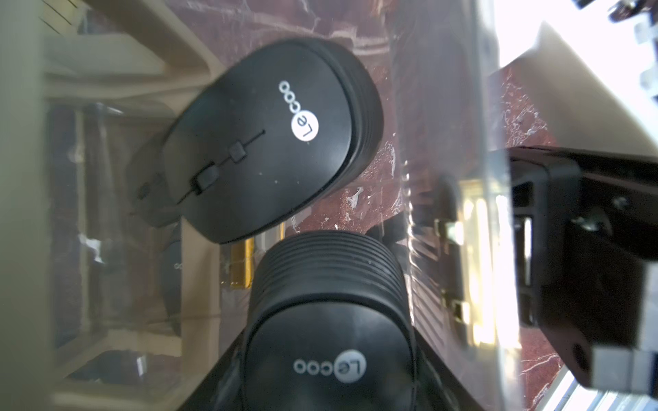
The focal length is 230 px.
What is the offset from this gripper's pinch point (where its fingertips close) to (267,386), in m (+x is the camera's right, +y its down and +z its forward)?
(-0.018, -0.001, -0.029)

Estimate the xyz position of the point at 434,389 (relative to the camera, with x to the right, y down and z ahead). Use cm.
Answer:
(2.8, 4.6, 6.1)

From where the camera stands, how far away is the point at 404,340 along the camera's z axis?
0.216 feet

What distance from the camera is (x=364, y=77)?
85mm

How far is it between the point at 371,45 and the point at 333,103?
0.772ft

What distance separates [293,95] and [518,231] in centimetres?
9.9

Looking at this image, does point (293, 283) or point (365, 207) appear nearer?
point (293, 283)

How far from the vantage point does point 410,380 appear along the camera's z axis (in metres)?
0.066

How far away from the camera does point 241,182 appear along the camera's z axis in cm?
9.1

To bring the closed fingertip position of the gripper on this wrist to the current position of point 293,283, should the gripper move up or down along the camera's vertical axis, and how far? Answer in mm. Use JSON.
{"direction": "up", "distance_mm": 29}

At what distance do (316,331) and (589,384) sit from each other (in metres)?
0.090

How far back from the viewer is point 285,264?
2.92 inches

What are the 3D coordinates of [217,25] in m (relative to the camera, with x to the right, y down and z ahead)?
(-0.133, -0.201, 0.275)

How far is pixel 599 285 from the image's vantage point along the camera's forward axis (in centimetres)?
7.7

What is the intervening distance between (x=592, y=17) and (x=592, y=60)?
0.012 meters

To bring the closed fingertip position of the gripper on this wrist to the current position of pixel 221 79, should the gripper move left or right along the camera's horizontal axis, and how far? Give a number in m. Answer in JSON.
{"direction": "left", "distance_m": 0.041}

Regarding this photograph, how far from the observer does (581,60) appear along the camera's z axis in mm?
74

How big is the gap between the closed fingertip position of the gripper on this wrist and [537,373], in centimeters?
33.8

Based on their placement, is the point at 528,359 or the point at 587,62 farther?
the point at 528,359

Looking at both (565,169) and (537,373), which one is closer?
(565,169)

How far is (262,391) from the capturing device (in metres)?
0.066

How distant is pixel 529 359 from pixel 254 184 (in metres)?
0.373

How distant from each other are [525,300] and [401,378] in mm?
68

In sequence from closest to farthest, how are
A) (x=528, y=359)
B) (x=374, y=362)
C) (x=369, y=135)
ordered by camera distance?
(x=374, y=362) < (x=369, y=135) < (x=528, y=359)

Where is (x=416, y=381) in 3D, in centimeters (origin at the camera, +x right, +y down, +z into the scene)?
(2.5, 4.7, 6.6)

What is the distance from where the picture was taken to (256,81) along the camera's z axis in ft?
0.273

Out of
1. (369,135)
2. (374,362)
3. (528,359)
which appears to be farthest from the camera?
(528,359)
